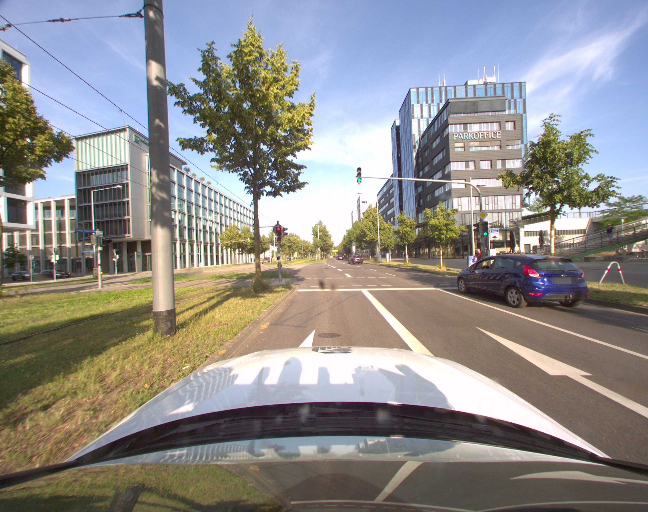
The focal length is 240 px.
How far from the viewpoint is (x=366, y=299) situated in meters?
8.16

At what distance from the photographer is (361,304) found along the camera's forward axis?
24.3 ft

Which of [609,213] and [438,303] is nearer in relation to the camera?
[438,303]

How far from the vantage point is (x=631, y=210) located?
3341 centimetres

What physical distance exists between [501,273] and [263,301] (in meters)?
7.03

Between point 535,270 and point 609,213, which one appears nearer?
point 535,270

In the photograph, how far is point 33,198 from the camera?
30584mm

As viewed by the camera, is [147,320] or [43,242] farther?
[43,242]

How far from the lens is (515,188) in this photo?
33.6 feet

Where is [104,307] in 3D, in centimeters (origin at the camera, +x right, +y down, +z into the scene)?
(-718, 167, 778)

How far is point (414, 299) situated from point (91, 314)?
930cm

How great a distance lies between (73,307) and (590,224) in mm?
64891

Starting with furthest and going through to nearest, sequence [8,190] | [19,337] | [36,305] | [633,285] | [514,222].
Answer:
[514,222] → [8,190] → [633,285] → [36,305] → [19,337]

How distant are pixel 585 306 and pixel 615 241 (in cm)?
2808

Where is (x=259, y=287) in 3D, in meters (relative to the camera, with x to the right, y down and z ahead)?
(-2.74, 1.29, 9.57)

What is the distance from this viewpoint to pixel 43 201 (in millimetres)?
58663

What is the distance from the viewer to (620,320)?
5.31 metres

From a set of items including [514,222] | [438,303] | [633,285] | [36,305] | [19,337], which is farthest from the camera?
[514,222]

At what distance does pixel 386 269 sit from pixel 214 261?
68060mm

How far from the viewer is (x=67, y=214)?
5690cm

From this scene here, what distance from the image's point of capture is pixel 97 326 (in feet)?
18.3

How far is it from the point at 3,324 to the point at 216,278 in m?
11.2

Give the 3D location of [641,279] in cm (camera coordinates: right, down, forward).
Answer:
(1503, 119, 1165)
